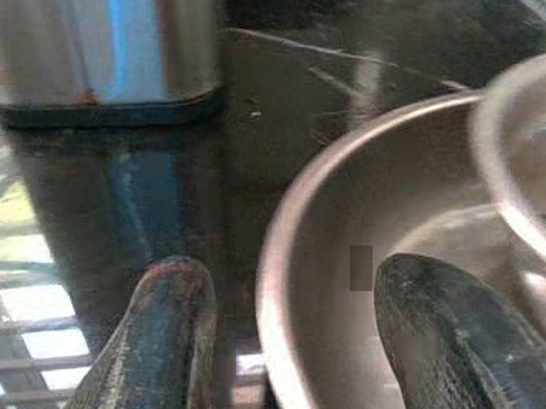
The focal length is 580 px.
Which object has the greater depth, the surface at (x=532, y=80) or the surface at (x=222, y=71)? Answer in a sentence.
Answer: As for the surface at (x=532, y=80) and the surface at (x=222, y=71), the farther away is the surface at (x=222, y=71).
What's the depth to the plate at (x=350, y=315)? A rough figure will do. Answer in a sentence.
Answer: The plate at (x=350, y=315) appears at a camera distance of 15cm.
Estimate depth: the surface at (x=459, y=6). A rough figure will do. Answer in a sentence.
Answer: The distance from the camera to the surface at (x=459, y=6) is 38cm.
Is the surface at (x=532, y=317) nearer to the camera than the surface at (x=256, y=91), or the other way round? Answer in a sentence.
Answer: When the surface at (x=256, y=91) and the surface at (x=532, y=317) are compared by distance to the camera, the closer is the surface at (x=532, y=317).
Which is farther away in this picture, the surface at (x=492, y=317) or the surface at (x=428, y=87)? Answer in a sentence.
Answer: Comparing the surface at (x=492, y=317) with the surface at (x=428, y=87), the object at greater depth is the surface at (x=428, y=87).
